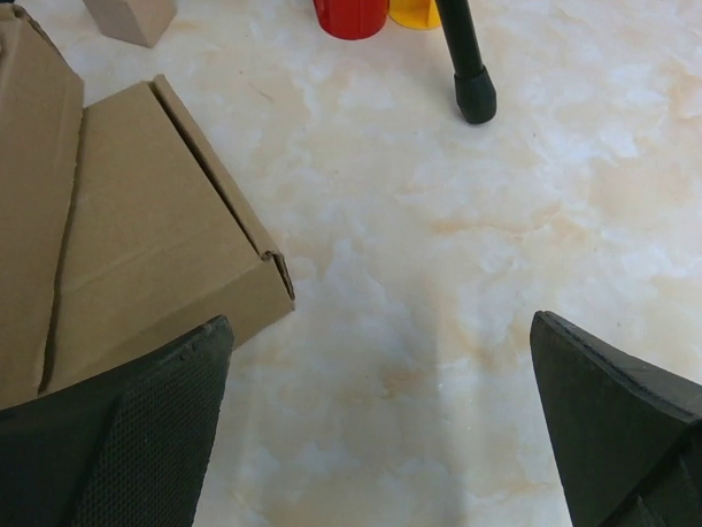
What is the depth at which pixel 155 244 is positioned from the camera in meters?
0.17

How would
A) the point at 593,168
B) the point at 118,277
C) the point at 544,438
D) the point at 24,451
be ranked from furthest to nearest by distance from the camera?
the point at 593,168 > the point at 544,438 > the point at 118,277 > the point at 24,451

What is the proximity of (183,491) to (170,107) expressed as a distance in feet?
0.47

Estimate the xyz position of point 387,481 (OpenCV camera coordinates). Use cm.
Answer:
(1.4, 8.0, 18.3)

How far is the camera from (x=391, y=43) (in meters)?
0.27

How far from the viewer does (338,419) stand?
192 millimetres

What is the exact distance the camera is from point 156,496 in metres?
0.10

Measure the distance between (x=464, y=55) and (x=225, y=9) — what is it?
14.4 centimetres

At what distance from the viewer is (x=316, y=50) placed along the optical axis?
26.5 centimetres

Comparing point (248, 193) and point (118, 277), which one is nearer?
point (118, 277)

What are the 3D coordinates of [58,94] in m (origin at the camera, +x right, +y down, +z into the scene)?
(-0.106, -0.061, 0.185)

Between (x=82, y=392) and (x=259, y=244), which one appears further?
(x=259, y=244)

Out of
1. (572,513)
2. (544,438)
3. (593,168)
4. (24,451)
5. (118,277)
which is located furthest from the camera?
(593,168)

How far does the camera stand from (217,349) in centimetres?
13.3

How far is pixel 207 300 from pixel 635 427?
0.414 feet

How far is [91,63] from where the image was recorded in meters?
0.27

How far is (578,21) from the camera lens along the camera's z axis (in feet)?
0.88

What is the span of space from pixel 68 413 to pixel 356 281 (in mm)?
145

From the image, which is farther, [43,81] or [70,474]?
[43,81]

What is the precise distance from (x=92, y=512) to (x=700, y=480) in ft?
0.30

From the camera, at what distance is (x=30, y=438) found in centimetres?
6.5

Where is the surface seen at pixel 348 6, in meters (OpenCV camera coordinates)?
(-0.001, -0.131, 0.252)

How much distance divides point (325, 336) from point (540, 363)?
9.3cm
